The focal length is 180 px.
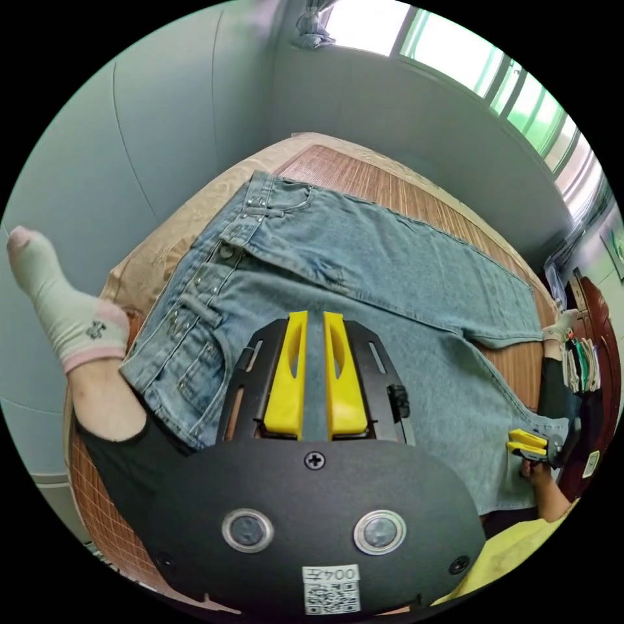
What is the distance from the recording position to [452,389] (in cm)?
22.7

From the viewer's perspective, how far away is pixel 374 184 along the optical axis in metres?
0.416

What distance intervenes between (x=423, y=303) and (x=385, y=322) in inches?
3.60

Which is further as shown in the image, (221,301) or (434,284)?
(434,284)

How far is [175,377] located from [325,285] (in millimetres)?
224

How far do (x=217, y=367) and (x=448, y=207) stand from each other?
2.662 feet

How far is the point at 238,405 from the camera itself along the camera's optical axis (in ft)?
0.217

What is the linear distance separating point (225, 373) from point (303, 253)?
190 mm

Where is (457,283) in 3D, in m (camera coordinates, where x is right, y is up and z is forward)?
(0.321, 0.076, 0.330)

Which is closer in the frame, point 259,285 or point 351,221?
point 259,285

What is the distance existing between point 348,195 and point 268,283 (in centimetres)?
28.6

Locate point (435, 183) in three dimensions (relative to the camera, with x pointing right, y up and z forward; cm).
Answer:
(55.6, 61.1, 59.3)

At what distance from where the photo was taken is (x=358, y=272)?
27.2 cm

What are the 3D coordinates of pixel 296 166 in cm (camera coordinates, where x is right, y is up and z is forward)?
(-4.3, 38.4, 37.3)

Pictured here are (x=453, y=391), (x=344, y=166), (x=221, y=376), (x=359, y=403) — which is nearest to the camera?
(x=359, y=403)

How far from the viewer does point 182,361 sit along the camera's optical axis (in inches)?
7.20

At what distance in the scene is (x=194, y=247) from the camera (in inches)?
8.76

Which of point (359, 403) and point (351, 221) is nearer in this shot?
point (359, 403)

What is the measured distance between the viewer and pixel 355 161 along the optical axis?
1.508 ft

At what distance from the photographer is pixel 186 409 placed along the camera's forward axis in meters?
0.167

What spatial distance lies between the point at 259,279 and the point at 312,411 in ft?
0.571

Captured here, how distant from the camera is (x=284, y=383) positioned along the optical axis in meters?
0.077

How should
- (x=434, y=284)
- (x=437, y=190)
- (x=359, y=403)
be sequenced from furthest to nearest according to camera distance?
(x=437, y=190) → (x=434, y=284) → (x=359, y=403)
